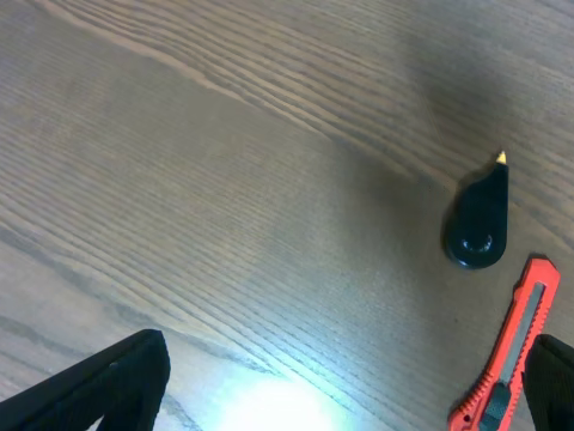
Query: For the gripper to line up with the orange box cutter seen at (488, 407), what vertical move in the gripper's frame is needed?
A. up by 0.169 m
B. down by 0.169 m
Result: B.
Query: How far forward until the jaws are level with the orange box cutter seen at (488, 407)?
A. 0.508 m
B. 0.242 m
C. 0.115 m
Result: C.
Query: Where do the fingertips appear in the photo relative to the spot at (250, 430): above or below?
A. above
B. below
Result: A.
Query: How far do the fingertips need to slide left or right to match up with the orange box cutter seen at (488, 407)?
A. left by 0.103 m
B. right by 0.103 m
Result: B.
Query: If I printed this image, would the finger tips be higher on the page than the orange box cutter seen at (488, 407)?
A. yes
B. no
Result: A.
